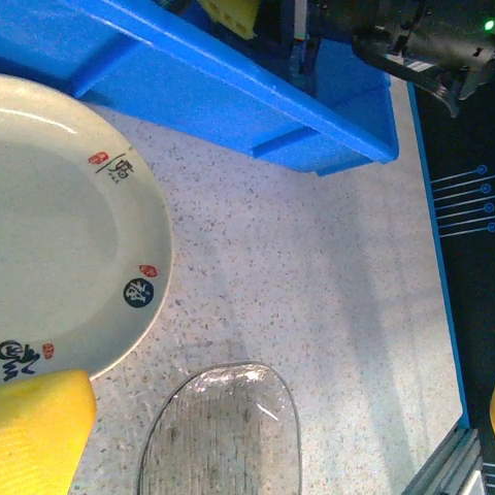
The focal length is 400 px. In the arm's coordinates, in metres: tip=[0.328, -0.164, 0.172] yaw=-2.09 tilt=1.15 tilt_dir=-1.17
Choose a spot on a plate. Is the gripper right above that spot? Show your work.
Plate: at (64, 242)
Spot straight below the gripper: (17, 387)
Offset right in the picture: about 0.007 m
Offset up in the picture: about 0.073 m
Picture right, in the arm's axes = (cos(yaw), sin(yaw)) = (cos(-2.09), sin(-2.09)) = (-0.496, -0.868)
Picture up, in the arm's axes = (-sin(yaw), cos(yaw)) = (0.868, -0.496)
Move = offset right * picture right + offset up * picture up = 0.007 * (-0.496, -0.868) + 0.073 * (0.868, -0.496) = (0.060, -0.042) m
Target = tip + move = (0.328, -0.164) + (0.060, -0.042) = (0.388, -0.206) m
Distance to move = sqrt(0.060^2 + (-0.042)^2) = 0.073 m
Lined up (within 0.02 m)? 0.073 >= 0.02, so no
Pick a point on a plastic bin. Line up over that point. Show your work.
Plastic bin: at (139, 61)
Spot straight below the gripper: (17, 387)
Offset right in the picture: about -0.002 m
Offset up in the picture: about 0.149 m
Picture right, in the arm's axes = (cos(yaw), sin(yaw)) = (cos(-2.09), sin(-2.09)) = (-0.496, -0.868)
Picture up, in the arm's axes = (-sin(yaw), cos(yaw)) = (0.868, -0.496)
Move = offset right * picture right + offset up * picture up = -0.002 * (-0.496, -0.868) + 0.149 * (0.868, -0.496) = (0.130, -0.072) m
Target = tip + move = (0.328, -0.164) + (0.130, -0.072) = (0.458, -0.236) m
Distance to move = sqrt(0.130^2 + (-0.072)^2) = 0.149 m
Lined up to begin with (within 0.02 m)? 0.149 >= 0.02, so no
